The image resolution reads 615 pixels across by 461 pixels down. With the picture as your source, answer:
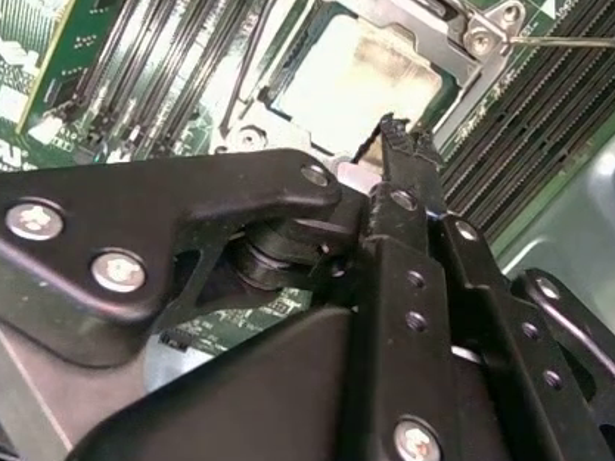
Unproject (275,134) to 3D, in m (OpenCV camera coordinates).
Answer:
(-0.011, -0.033, 0.201)

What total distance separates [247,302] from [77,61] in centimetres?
10.6

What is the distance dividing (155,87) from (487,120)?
0.114 metres

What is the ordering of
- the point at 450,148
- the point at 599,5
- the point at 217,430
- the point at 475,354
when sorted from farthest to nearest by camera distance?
the point at 450,148
the point at 599,5
the point at 475,354
the point at 217,430

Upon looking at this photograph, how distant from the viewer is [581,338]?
0.105 m

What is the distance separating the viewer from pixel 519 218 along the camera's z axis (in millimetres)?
226

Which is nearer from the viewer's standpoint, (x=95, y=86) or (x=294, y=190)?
(x=294, y=190)

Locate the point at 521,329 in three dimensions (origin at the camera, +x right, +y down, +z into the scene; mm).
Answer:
(34, 16, 93)

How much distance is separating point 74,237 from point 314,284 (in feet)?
0.174

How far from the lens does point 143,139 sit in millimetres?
203

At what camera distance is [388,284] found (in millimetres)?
87

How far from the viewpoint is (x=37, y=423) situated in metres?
0.065

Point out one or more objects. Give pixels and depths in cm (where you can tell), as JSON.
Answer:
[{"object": "cpu", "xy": [359, 81], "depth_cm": 18.8}, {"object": "thin wire lever", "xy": [609, 40]}]

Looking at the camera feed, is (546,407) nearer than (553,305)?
Yes

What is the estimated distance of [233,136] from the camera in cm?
20.3

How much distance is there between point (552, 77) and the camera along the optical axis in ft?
0.630

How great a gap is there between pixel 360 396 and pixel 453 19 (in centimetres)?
14.7

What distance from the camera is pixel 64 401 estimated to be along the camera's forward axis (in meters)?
0.066
